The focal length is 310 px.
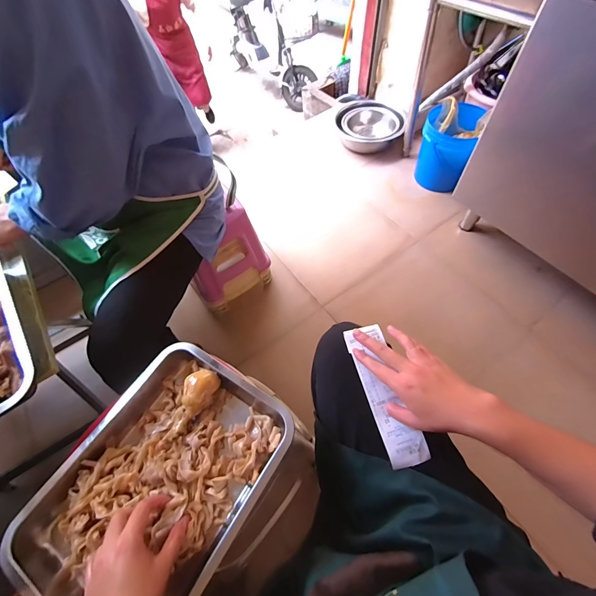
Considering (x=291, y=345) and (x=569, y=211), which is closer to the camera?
(x=291, y=345)

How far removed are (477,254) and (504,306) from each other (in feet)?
0.693

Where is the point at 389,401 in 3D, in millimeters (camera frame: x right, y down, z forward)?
(133, 151, 448)

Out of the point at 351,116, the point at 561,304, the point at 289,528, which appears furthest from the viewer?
the point at 351,116

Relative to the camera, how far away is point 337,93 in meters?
2.112

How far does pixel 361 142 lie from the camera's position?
1.610m

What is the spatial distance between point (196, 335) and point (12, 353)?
2.013 ft

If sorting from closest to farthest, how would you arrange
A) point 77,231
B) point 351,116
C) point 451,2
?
point 77,231 < point 451,2 < point 351,116

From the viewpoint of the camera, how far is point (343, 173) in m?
1.626

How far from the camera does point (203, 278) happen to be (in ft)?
3.521

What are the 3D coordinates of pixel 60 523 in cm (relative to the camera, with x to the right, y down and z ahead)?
(-33.2, 31.6, 42.9)

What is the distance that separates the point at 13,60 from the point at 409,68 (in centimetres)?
165.8

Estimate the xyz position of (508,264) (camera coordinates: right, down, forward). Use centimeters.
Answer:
(72.7, -11.5, 106.0)

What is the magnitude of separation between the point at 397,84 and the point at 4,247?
1.776 metres

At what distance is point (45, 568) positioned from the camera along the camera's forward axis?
402 millimetres

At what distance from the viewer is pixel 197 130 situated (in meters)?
0.618

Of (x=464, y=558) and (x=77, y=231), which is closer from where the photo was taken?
(x=464, y=558)

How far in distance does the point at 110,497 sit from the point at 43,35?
610mm

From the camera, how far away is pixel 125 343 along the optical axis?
2.040ft

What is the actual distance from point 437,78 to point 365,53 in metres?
0.443

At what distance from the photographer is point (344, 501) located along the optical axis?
0.473m

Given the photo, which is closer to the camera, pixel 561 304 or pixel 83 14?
pixel 83 14

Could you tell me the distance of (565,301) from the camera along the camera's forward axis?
94.9 centimetres
